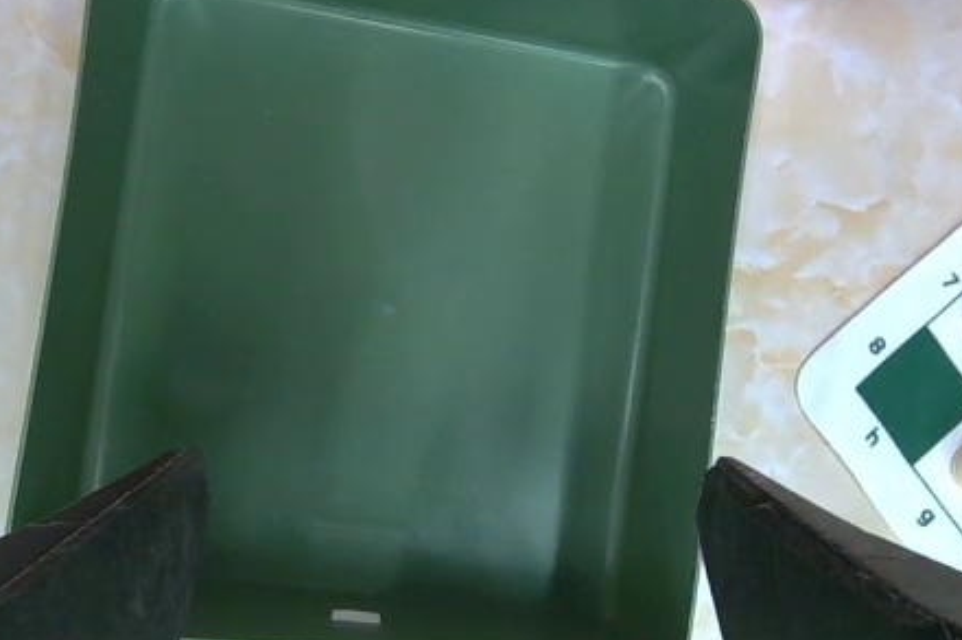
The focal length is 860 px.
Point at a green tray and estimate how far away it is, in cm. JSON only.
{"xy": [394, 239], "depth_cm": 28.6}
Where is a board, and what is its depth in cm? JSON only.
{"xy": [899, 389], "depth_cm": 30.8}
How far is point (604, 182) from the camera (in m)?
0.294
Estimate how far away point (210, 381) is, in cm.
27.7
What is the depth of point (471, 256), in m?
0.289
